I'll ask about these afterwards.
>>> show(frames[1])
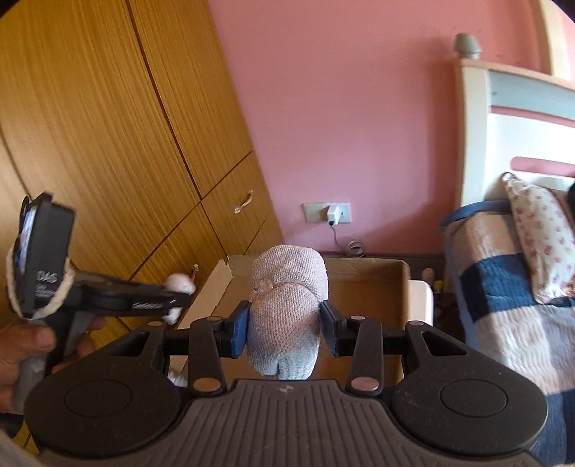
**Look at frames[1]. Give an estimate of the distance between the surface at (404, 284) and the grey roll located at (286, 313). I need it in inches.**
10.0 in

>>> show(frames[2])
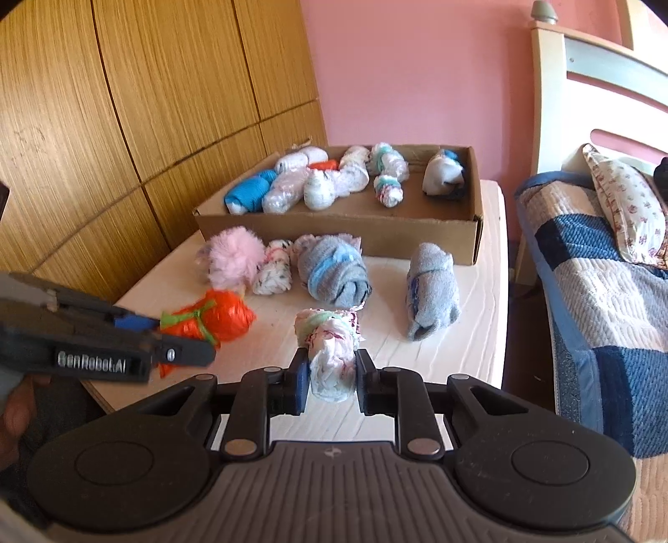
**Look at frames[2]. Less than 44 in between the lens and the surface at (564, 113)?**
yep

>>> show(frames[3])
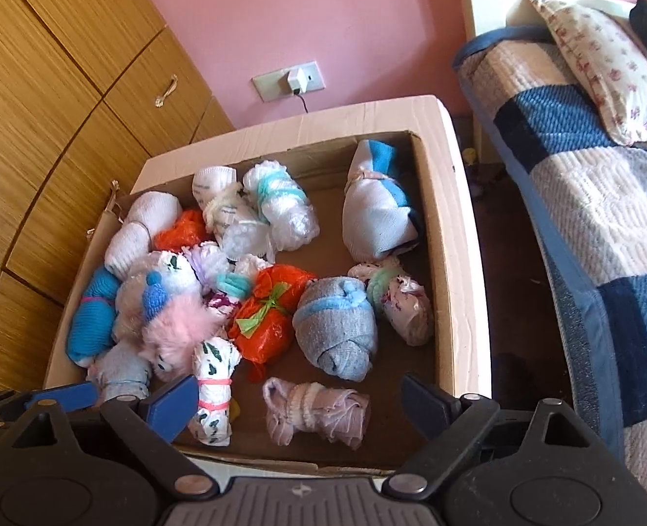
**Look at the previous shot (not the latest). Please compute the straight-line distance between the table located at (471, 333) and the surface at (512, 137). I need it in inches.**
31.8 in

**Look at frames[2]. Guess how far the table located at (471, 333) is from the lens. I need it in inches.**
8.0 in

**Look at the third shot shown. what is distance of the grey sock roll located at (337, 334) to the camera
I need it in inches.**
7.3 in

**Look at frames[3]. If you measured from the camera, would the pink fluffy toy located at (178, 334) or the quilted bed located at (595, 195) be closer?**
the pink fluffy toy

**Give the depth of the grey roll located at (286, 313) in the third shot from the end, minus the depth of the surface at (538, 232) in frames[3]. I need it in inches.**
-12.9 in

